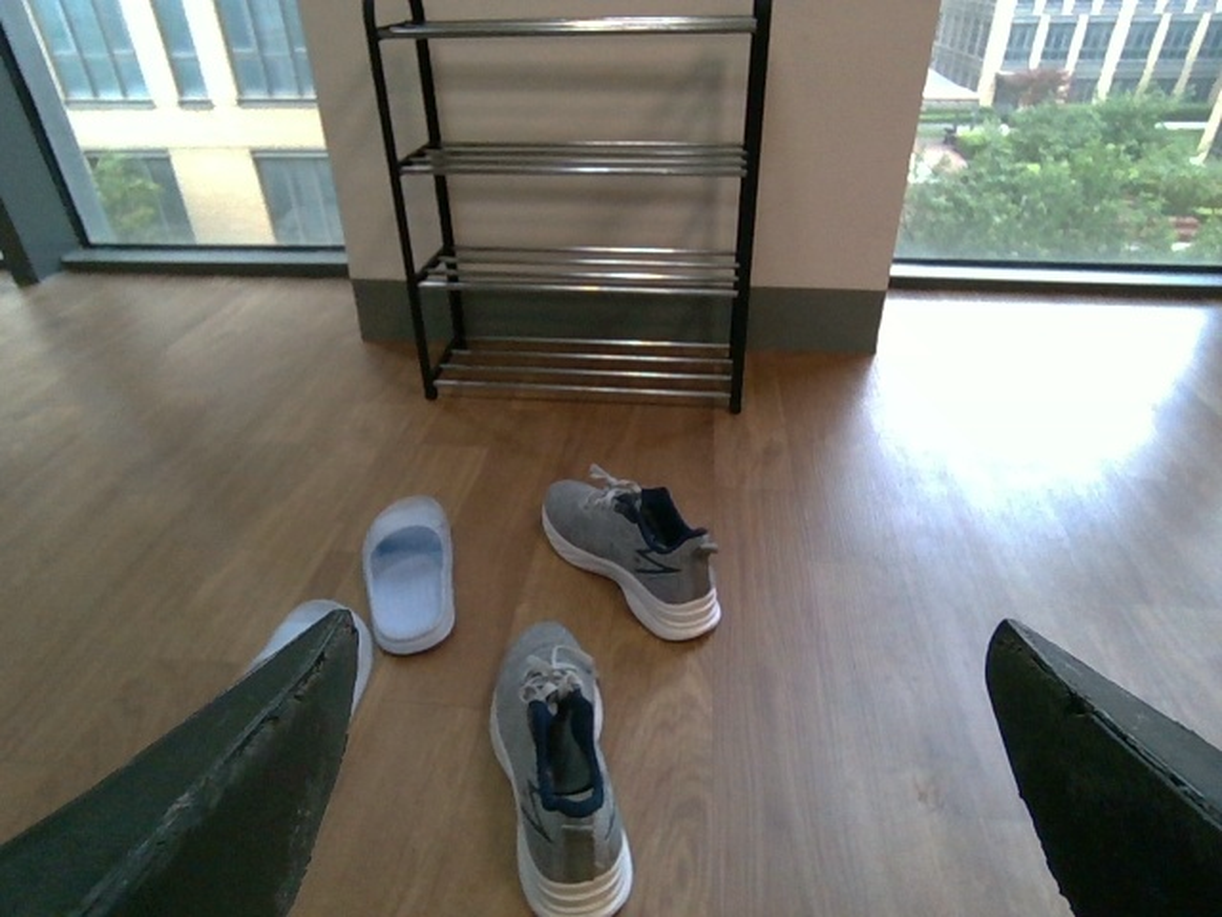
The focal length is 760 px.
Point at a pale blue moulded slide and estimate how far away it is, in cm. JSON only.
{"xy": [409, 553], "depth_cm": 85.3}
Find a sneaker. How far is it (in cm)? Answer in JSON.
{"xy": [575, 860], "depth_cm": 53.2}
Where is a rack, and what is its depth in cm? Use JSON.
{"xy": [673, 371], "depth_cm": 130.0}
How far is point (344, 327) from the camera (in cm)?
150.4
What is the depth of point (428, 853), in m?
0.607
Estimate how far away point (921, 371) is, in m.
1.320
